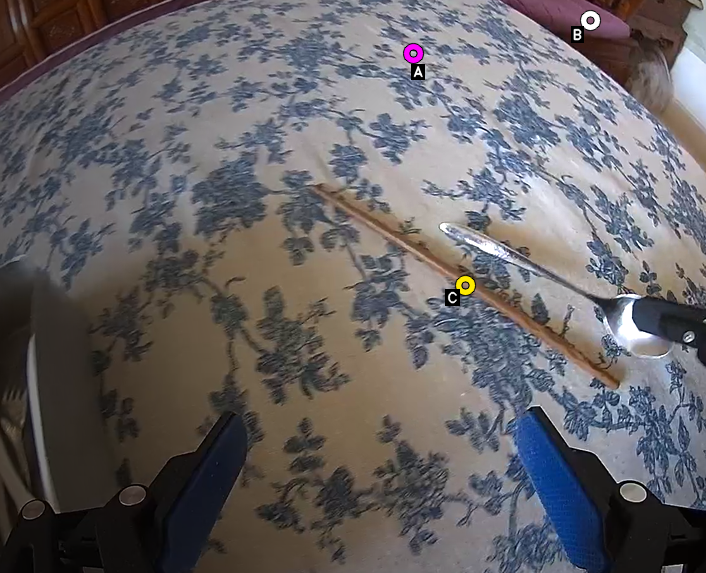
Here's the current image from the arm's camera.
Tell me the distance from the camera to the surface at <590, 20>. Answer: 68.7 cm
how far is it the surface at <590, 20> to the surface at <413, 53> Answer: 80.8 cm
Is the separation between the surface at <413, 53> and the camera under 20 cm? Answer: nope
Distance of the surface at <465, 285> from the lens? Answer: 19.4 cm
